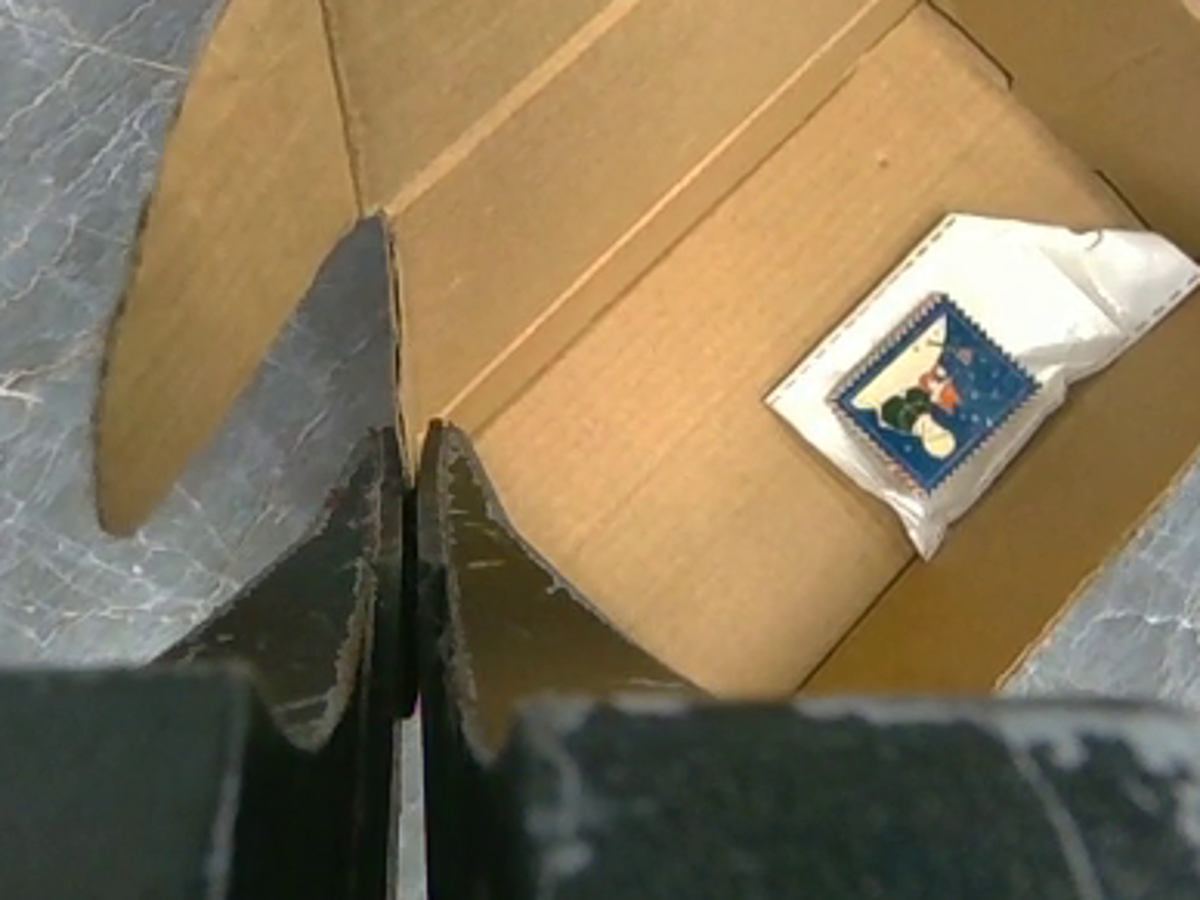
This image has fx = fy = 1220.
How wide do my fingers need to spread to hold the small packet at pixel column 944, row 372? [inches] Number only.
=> 1.8
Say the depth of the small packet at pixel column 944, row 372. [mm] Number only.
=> 265
